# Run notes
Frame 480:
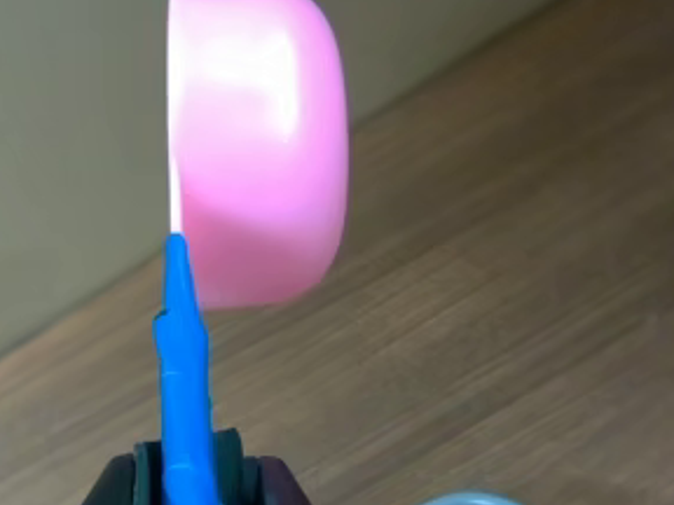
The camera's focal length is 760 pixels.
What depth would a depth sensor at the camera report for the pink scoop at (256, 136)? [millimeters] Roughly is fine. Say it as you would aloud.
one hundred twenty-nine millimetres
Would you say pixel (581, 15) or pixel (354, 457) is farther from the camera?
pixel (581, 15)
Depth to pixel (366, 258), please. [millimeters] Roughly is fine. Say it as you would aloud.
five hundred forty-eight millimetres
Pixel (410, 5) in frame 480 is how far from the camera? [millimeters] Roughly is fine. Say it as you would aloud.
five hundred seventy-nine millimetres
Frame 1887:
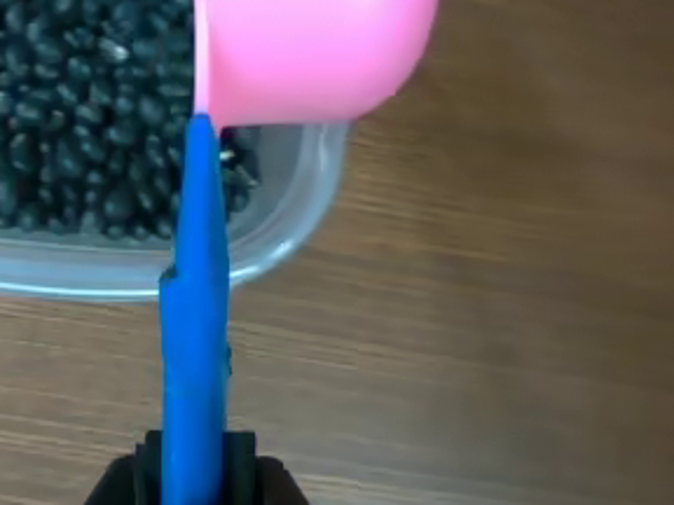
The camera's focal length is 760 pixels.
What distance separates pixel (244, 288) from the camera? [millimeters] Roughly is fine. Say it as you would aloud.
two hundred seventy-three millimetres
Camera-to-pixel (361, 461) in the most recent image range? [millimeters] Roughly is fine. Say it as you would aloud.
two hundred ninety-two millimetres
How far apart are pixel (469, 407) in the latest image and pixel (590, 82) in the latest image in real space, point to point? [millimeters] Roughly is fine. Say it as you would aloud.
one hundred thirty-nine millimetres
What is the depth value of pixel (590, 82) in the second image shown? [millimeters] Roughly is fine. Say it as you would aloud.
three hundred twenty-five millimetres
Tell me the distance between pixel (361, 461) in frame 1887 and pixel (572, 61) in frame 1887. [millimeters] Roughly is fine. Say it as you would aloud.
one hundred seventy-nine millimetres
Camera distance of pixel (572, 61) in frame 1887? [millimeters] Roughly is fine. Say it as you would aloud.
three hundred twenty-two millimetres
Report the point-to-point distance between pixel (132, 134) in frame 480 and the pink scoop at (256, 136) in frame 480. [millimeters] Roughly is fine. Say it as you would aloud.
four hundred three millimetres
